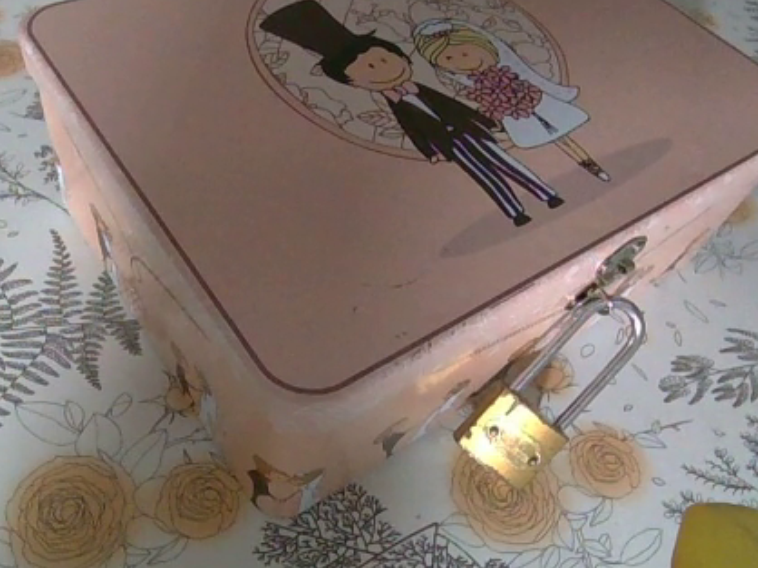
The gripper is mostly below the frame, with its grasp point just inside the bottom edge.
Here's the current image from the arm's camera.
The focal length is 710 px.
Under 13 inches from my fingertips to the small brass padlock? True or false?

True.

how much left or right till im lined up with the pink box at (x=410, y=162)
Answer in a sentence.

The off-center distance of the pink box from the gripper centerline is 1.2 inches to the right.

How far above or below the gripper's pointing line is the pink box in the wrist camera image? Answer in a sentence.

The up/down offset of the pink box from the tool axis, in the tool frame, is 0.5 inches up.

